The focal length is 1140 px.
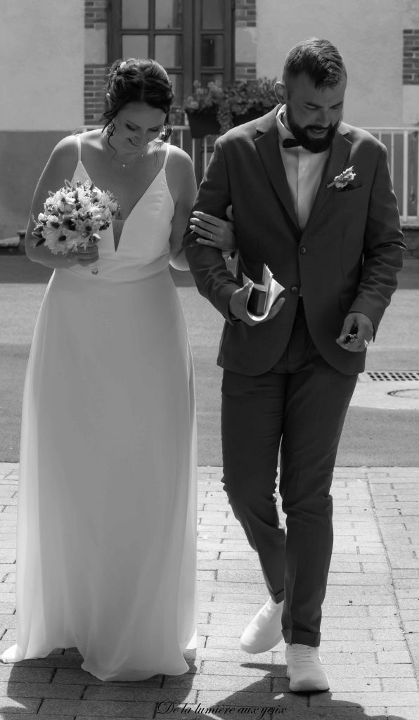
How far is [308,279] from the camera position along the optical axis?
3.73m

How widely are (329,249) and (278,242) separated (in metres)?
0.17

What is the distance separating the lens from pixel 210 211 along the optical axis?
3.83 metres

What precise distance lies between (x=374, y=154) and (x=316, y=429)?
0.93 metres

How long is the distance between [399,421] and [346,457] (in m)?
1.16

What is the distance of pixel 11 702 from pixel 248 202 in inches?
69.9

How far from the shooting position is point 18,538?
4.04m

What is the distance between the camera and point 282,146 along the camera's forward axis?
3.76 m

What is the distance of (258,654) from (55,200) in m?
1.74

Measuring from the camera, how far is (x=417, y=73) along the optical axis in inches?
672

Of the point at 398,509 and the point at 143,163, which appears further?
the point at 398,509

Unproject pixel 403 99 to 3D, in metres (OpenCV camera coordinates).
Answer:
(2.91, -3.92, 17.17)

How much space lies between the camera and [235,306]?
11.9 ft

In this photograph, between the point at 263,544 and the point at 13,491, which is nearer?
the point at 263,544

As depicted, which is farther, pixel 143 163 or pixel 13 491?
pixel 13 491

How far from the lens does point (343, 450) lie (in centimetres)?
725

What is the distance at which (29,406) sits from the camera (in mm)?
4051

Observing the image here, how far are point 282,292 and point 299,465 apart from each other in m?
0.57

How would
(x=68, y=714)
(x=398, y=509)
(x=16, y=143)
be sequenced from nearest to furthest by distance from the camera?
(x=68, y=714), (x=398, y=509), (x=16, y=143)

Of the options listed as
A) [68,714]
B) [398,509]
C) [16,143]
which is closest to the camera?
[68,714]

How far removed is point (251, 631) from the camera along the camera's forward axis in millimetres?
3943

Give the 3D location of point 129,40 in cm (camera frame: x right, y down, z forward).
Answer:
(-121, -484, 1731)

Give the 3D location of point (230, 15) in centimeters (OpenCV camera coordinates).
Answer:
(32, -519, 1720)
